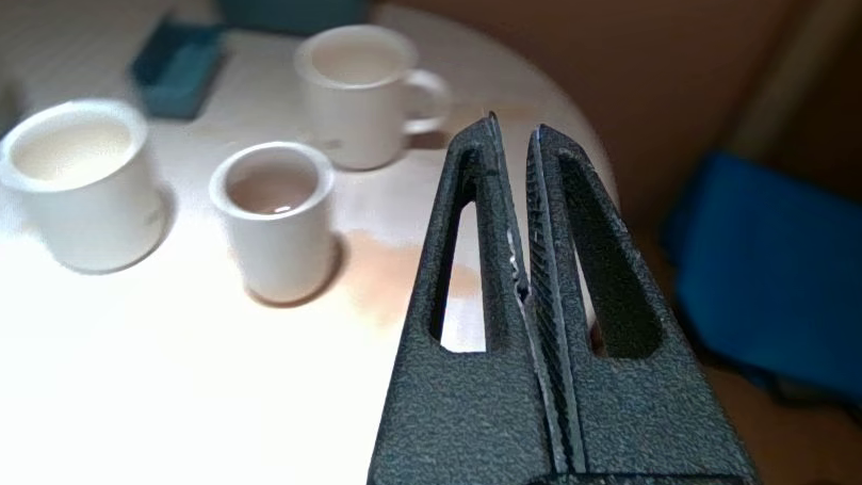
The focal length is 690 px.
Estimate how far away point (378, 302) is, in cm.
51.4
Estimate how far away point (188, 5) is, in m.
0.805
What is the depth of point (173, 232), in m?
0.552
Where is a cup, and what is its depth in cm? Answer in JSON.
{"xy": [359, 59], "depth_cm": 62.0}
